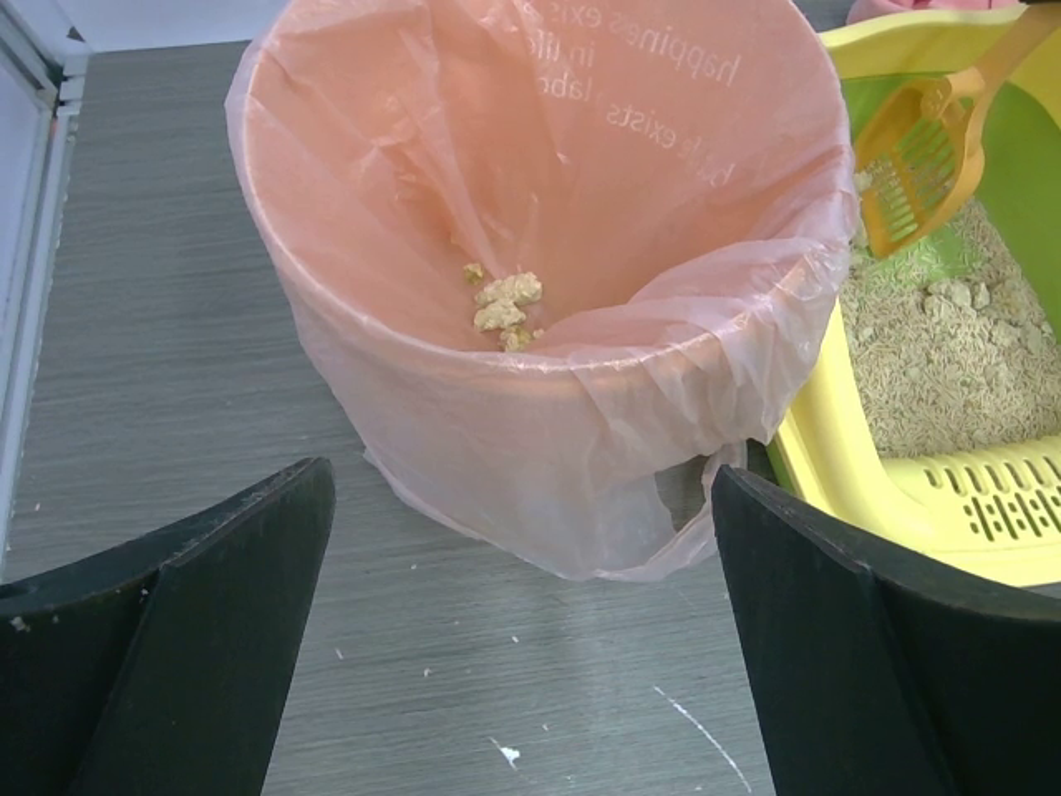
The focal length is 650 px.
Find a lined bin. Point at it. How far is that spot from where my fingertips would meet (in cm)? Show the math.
Where the fingertips would meet: pixel (520, 474), depth: about 14.9 cm
Lined bin: pixel (415, 415), depth: about 23.9 cm
Ahead = object depth - fingertip depth = 23.9 - 14.9 = 9.0 cm
Right of the fingertips: about -4.0 cm
Down from the fingertips: about -1.1 cm
Total distance = sqrt(ahead^2 + right^2 + down^2) = sqrt(9.0^2 + (-4.0)^2 + (-1.1)^2) = 9.9 cm
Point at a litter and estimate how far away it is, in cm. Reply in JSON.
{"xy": [954, 349], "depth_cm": 46.8}
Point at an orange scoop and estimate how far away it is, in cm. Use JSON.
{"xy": [920, 158], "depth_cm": 44.8}
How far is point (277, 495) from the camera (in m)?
0.116
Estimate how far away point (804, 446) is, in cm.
36.8
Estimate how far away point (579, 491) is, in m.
0.262
